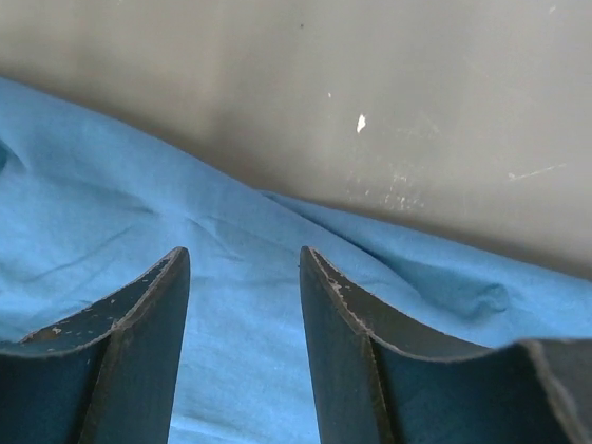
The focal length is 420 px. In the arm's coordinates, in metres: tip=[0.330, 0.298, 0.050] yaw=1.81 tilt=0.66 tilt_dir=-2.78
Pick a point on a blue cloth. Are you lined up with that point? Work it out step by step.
Blue cloth: pixel (49, 201)
Where the gripper would land if lowered straight down: (248, 238)
Gap right in the picture ≈ -0.077 m
Gap up in the picture ≈ 0.016 m
Picture right, in the arm's axes = (cos(yaw), sin(yaw)) = (cos(1.81), sin(1.81)) = (-0.237, 0.972)
Picture up, in the arm's axes = (-sin(yaw), cos(yaw)) = (-0.972, -0.237)
Move = gap right × picture right + gap up × picture up = -0.077 × (-0.237, 0.972) + 0.016 × (-0.972, -0.237) = (0.003, -0.079) m
Target = tip + move = (0.330, 0.298) + (0.003, -0.079) = (0.333, 0.219) m
Length of the move = √(0.003² + (-0.079)²) = 0.079 m
Lined up (within 0.02 m)? 0.079 ≥ 0.02, so no
